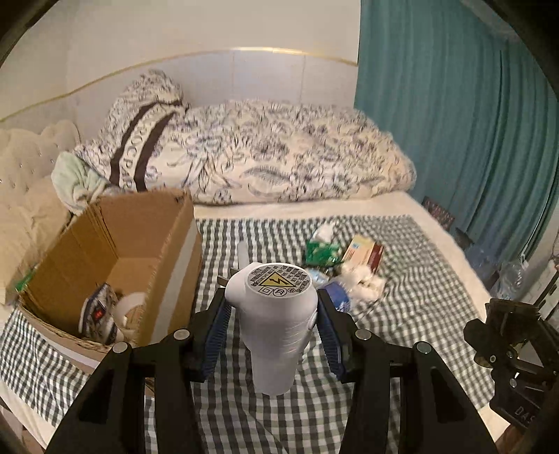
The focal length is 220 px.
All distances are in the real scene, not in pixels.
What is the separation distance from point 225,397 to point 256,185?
48.5cm

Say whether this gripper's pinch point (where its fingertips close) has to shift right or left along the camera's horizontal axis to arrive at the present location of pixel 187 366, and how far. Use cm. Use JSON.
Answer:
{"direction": "left", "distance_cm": 2.9}

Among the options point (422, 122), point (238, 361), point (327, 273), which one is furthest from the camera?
point (422, 122)

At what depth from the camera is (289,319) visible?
0.303 feet

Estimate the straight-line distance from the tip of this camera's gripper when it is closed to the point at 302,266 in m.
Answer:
0.273

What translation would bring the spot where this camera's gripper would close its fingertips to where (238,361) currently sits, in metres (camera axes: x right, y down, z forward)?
(-0.044, 0.133, 0.130)

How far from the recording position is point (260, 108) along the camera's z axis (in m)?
0.693

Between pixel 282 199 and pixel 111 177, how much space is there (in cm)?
51.0

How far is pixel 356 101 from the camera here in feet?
3.549

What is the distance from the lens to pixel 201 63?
87.9 centimetres

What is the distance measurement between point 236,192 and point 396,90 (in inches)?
53.27

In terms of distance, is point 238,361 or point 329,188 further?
point 329,188

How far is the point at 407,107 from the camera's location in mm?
1066

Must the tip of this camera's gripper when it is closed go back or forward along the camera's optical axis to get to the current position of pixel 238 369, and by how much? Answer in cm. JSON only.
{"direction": "forward", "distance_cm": 12.2}

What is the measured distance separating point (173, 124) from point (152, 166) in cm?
15.0

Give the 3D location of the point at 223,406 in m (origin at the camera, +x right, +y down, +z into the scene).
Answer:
(-0.058, 0.204, 0.201)

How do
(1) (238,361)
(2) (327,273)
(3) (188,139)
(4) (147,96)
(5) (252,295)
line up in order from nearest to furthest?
1. (5) (252,295)
2. (1) (238,361)
3. (2) (327,273)
4. (3) (188,139)
5. (4) (147,96)

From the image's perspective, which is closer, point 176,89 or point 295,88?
point 176,89

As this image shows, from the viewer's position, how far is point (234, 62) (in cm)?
89.6

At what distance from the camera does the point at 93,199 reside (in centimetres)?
54.0

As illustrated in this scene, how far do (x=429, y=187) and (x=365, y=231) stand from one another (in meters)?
1.615

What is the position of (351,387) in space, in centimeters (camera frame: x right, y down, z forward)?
(11.1, 20.2, 23.0)

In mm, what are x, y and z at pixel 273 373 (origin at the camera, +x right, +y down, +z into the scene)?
(2, 81, 113)

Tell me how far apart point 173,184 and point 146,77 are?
708mm

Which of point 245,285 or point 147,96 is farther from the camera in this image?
point 147,96

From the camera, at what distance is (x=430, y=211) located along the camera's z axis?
157.9 cm

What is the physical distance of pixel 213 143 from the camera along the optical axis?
0.535 metres
